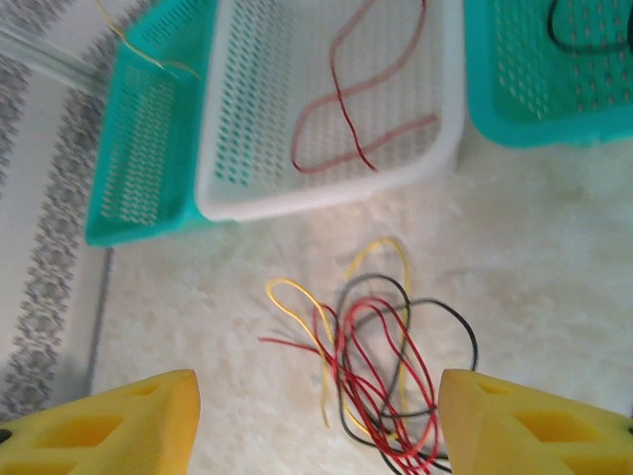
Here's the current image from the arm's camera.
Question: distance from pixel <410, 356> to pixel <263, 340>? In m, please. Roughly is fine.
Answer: About 0.18 m, straight-line.

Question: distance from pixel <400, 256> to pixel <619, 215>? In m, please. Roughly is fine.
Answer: About 0.16 m, straight-line.

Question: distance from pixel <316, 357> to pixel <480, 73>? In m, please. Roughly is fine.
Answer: About 0.28 m, straight-line.

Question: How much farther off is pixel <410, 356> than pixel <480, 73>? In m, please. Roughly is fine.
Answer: Looks like 0.10 m.

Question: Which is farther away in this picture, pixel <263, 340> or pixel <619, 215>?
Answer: I think pixel <263, 340>.

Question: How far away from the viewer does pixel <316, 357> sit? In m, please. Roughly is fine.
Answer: The depth is 0.39 m.

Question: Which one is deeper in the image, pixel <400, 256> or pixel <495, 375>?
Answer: My answer is pixel <400, 256>.

